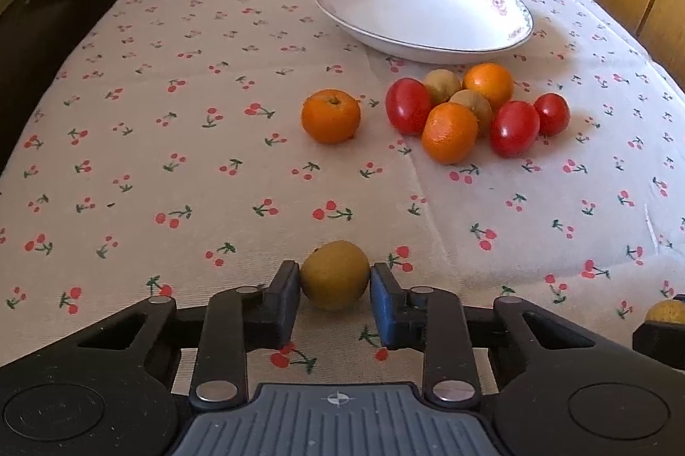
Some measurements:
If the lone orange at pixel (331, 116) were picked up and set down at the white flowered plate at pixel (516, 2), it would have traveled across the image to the right.
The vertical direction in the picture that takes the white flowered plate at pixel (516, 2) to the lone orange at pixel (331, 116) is down.
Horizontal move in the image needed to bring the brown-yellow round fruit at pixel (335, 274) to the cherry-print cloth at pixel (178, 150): left.
